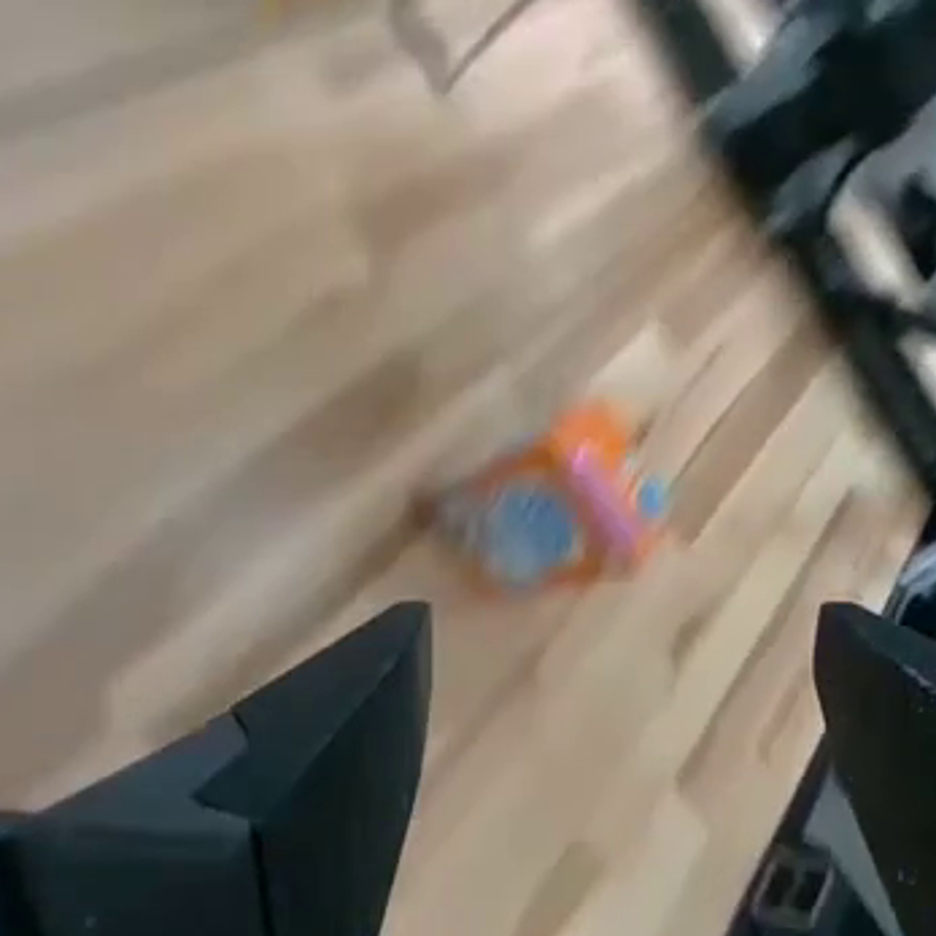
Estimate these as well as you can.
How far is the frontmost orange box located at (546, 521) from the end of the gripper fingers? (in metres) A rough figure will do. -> About 0.31 m
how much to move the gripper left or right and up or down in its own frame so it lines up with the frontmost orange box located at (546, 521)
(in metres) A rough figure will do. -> 0.02 m left / 0.10 m down
